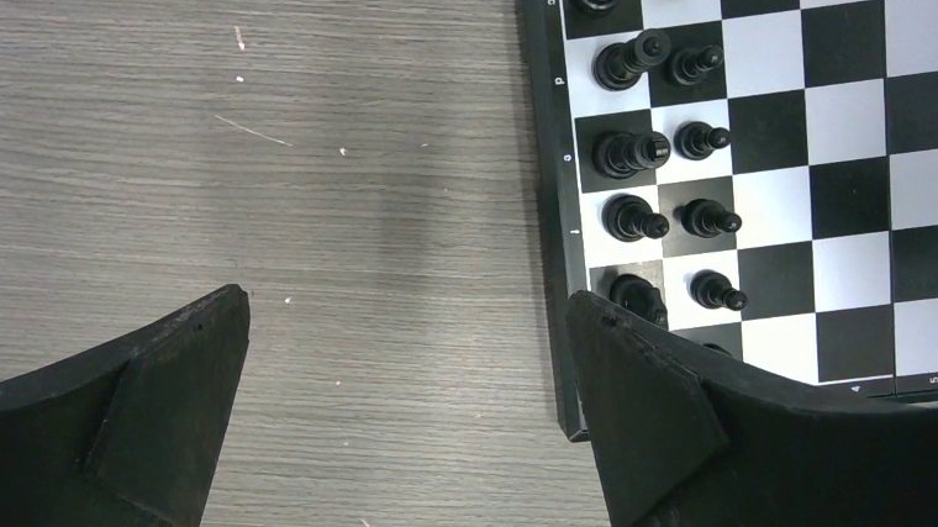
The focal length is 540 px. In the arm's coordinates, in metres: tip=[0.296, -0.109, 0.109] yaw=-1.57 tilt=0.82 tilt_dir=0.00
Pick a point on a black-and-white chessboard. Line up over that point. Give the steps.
Black-and-white chessboard: pixel (812, 3)
Going straight down, the gripper lands at: (408, 261)
Error right in the picture ≈ 0.162 m
Error up in the picture ≈ 0.107 m
Picture right, in the arm's axes = (cos(yaw), sin(yaw)) = (cos(-1.57), sin(-1.57)) = (0.001, -1.000)
Picture up, in the arm's axes = (-sin(yaw), cos(yaw)) = (1.000, 0.001)
Move = error right × picture right + error up × picture up = 0.162 × (0.001, -1.000) + 0.107 × (1.000, 0.001) = (0.107, -0.162) m
Target = tip + move = (0.296, -0.109) + (0.107, -0.162) = (0.403, -0.271) m
Distance to move = √(0.107² + (-0.162)²) = 0.194 m
Already lined up (within 0.02 m)? 0.194 ≥ 0.02, so no
